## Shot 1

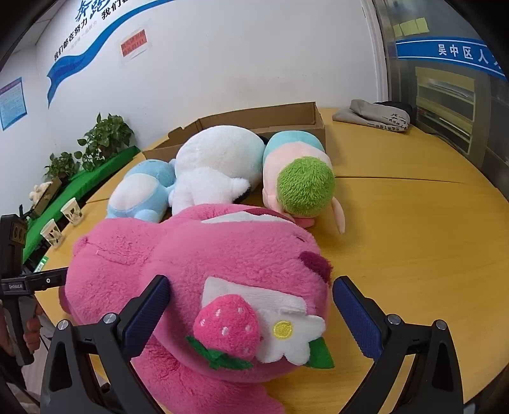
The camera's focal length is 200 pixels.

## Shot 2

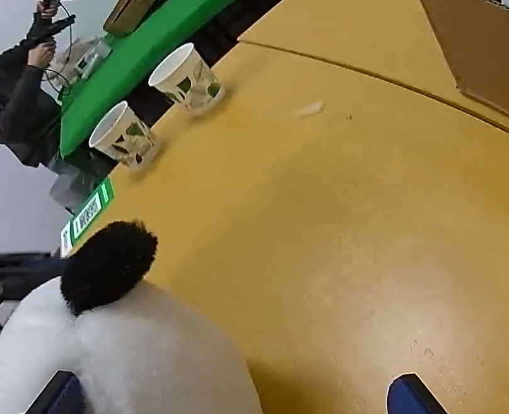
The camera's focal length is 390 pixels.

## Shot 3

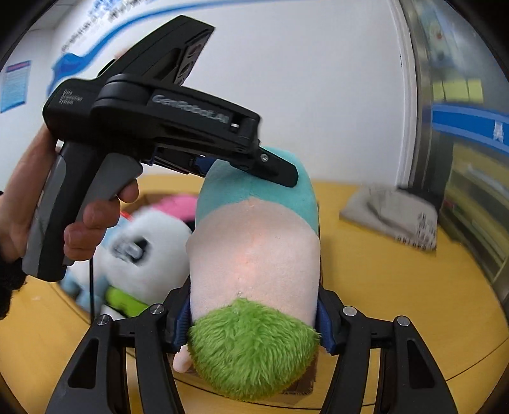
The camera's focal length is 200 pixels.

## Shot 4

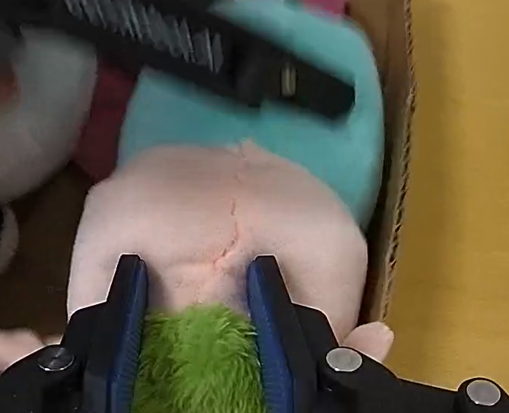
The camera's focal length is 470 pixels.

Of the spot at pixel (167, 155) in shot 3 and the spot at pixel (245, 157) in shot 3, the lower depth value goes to the spot at pixel (245, 157) in shot 3.
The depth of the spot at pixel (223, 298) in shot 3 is eight centimetres.
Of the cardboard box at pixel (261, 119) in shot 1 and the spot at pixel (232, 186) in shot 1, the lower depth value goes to the spot at pixel (232, 186) in shot 1.
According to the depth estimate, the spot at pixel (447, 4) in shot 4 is thirty-seven centimetres from the camera.
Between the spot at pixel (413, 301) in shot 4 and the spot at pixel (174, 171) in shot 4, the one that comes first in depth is the spot at pixel (174, 171) in shot 4.
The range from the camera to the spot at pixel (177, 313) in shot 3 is eight centimetres.
